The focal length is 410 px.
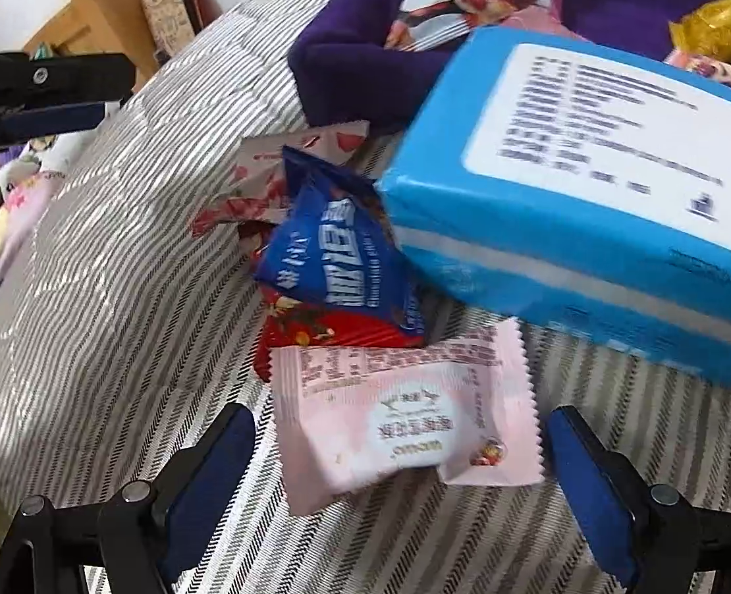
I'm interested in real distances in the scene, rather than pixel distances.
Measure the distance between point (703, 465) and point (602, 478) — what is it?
2.33 inches

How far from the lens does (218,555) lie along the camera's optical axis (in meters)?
0.117

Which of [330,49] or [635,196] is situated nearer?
[635,196]

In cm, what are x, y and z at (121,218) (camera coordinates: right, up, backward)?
(-15.5, 4.9, -22.0)

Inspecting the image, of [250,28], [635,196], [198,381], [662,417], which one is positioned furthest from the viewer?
[250,28]

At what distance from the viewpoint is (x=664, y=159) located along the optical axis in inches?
2.94

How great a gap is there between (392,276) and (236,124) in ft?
0.578

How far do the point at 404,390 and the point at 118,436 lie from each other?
0.134m

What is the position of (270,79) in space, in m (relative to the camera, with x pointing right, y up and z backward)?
(-0.068, 0.150, -0.246)

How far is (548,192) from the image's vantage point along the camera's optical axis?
0.081 m

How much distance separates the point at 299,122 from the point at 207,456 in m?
0.182

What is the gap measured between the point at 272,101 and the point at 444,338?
18.8cm

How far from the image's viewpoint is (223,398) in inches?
5.65

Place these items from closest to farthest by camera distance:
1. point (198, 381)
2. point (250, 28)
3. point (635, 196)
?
point (635, 196)
point (198, 381)
point (250, 28)

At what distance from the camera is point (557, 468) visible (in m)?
0.095

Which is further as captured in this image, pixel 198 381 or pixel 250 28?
pixel 250 28

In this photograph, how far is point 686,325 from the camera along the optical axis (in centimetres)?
8.2

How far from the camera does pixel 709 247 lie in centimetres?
6.4

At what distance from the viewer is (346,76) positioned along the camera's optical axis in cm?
16.9

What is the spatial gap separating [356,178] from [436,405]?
0.077 metres

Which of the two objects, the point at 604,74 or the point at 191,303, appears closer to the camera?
the point at 604,74

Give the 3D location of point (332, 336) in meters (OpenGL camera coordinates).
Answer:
(-0.010, -0.012, -0.125)

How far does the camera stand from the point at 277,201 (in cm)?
14.8
